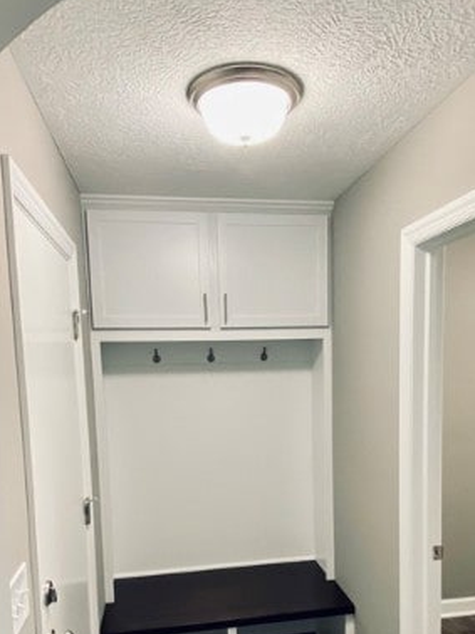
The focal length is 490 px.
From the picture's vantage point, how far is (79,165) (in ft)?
6.82

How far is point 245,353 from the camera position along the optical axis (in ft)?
8.94

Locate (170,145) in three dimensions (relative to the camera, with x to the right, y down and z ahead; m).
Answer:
(-0.23, -0.57, 1.91)

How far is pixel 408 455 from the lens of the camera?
168 cm

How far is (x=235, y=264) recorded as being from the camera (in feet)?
8.14

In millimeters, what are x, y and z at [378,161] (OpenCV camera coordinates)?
(559, -572, 2066)

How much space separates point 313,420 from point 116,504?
119 centimetres

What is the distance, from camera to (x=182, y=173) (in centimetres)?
218

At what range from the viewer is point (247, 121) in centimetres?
148

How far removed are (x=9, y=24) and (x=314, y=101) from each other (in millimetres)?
1015

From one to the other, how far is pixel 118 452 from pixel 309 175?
5.44ft

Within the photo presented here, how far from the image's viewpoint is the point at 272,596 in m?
2.23

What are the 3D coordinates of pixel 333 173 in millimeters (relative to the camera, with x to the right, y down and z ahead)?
(404, -558, 2188)

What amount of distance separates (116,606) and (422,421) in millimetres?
1729

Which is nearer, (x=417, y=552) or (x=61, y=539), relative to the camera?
(x=61, y=539)

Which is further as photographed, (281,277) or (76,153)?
(281,277)

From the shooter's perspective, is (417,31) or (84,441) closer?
(417,31)

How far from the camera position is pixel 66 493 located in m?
1.52

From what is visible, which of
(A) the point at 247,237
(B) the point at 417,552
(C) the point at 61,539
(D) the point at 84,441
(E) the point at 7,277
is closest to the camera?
(E) the point at 7,277

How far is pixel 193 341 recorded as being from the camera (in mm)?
2447

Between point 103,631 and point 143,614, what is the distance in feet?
0.69

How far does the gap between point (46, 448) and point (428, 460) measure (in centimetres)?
128

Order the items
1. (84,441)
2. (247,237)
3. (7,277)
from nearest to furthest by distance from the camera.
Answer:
(7,277) → (84,441) → (247,237)
